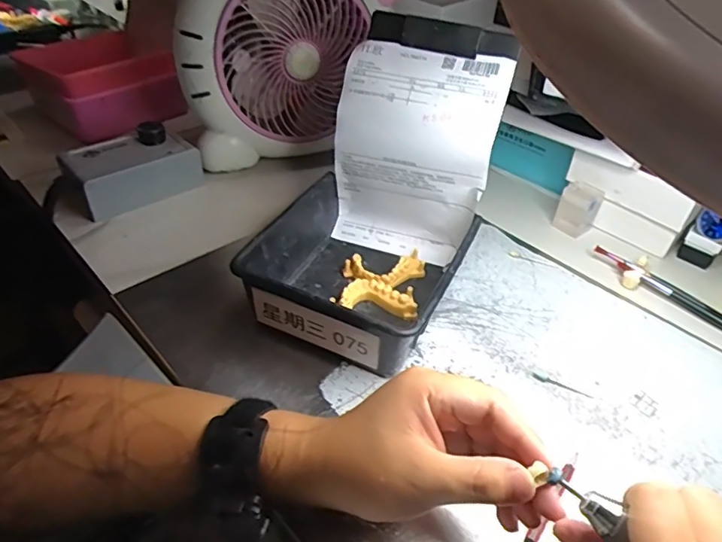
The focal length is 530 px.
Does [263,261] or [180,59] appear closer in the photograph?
[263,261]

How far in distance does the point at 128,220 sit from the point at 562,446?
19.22 inches

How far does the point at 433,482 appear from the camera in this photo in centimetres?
26.0

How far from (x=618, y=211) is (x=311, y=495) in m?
0.465

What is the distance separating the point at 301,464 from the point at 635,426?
0.867 feet

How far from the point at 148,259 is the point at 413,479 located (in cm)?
46.7

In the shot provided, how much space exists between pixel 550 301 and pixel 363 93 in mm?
264

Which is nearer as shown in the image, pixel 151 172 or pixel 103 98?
pixel 151 172

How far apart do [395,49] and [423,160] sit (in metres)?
0.106

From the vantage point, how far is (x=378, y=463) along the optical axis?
269 millimetres

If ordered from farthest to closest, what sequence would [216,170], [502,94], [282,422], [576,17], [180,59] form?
[216,170], [180,59], [502,94], [282,422], [576,17]

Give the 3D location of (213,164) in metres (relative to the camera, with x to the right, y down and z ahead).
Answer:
(-0.178, -0.128, 0.633)

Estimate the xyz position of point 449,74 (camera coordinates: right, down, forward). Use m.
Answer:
(0.079, -0.175, 0.469)

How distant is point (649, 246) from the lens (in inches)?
22.57

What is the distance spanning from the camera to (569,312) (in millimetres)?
492

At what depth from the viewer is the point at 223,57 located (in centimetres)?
57.8

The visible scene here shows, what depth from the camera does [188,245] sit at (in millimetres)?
640

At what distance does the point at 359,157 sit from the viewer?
1.688 ft

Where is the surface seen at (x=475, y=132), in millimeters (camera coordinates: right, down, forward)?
(99, -120, 454)

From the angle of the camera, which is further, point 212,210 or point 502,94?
point 212,210

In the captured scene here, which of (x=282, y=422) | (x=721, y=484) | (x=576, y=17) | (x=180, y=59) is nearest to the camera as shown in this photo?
(x=576, y=17)

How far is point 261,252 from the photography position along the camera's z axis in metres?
0.448

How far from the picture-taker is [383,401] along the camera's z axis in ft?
0.959
